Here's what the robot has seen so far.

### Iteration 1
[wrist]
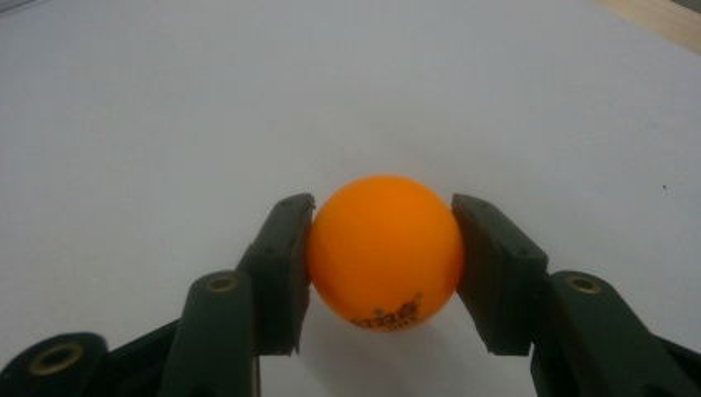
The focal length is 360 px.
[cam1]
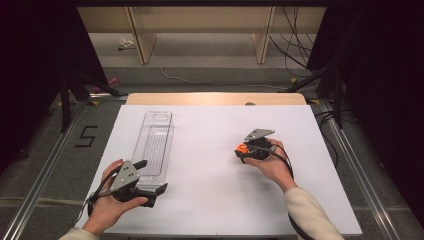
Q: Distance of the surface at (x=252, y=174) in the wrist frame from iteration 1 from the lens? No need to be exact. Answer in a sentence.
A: Its depth is about 6 in.

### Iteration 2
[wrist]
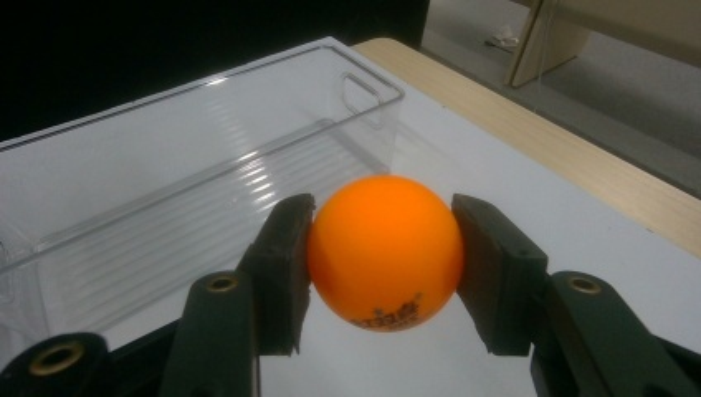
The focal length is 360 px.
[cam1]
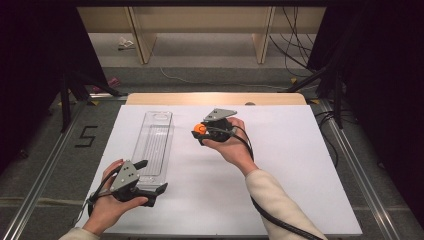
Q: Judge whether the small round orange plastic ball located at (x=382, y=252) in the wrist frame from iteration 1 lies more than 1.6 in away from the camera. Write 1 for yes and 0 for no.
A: 1
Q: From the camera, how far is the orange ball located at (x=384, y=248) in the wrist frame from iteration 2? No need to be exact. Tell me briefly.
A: Somewhere near 3 in.

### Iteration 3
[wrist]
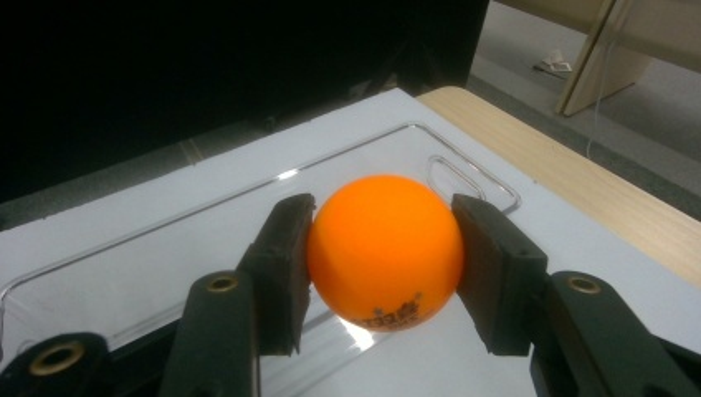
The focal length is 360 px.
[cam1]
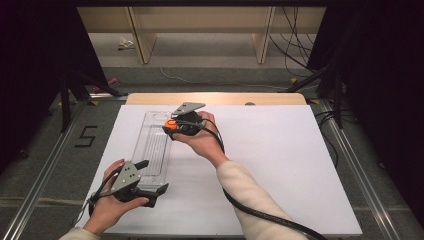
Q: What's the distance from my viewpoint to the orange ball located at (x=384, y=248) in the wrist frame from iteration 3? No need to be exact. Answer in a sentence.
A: That's 3 in.
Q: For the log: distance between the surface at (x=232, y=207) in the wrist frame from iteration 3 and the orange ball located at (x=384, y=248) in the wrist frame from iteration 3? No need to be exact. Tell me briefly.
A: Roughly 7 in.
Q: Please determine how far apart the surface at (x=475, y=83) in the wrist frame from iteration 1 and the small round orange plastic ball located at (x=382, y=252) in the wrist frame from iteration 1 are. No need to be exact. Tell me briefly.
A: roughly 6 in
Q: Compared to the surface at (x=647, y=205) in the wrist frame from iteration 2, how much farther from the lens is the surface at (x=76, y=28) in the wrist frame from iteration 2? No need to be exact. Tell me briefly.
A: 29 in farther.
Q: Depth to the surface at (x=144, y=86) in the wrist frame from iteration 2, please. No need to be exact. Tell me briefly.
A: 50 in, roughly.
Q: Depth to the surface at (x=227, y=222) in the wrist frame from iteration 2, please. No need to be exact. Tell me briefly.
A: Roughly 10 in.
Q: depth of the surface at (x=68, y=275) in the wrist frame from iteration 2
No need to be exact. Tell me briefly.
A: 9 in.
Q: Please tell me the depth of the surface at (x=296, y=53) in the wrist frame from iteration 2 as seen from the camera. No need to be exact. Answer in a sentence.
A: I'd say 11 in.
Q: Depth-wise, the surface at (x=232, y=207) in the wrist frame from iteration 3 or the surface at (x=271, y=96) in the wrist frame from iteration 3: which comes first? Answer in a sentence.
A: That would be the surface at (x=232, y=207) in the wrist frame from iteration 3.
